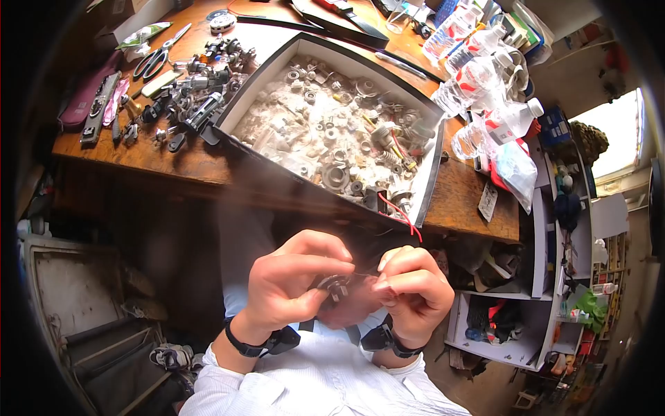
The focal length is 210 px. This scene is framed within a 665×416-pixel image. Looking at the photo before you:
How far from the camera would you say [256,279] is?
17.7 centimetres

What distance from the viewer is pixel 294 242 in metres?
0.20

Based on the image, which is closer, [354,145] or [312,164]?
[312,164]

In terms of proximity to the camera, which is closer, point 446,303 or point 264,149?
point 446,303

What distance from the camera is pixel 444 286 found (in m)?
0.17

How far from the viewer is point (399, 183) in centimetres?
33.1

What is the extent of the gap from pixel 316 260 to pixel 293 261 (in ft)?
0.07

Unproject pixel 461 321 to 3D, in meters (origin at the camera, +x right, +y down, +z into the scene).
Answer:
(0.875, 0.820, 1.211)

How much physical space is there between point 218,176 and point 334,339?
37.5 centimetres

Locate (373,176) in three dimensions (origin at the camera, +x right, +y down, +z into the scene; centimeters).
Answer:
(5.2, -5.1, 33.6)

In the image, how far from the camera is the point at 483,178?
44.2 centimetres

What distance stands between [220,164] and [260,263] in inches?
6.93

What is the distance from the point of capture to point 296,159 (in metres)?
0.29

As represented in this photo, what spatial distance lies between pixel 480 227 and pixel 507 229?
0.15 meters

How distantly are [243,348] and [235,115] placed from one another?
1.087 ft

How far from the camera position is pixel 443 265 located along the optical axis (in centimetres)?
118.7

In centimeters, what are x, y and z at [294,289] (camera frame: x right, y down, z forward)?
(-5.0, 8.6, 21.3)

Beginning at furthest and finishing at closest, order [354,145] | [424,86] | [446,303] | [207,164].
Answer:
[424,86] > [354,145] > [207,164] > [446,303]

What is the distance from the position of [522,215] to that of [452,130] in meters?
1.08

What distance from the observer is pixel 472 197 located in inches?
16.25

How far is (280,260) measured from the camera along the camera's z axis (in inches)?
6.98

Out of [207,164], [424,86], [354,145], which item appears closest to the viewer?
[207,164]

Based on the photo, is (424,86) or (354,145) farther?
(424,86)
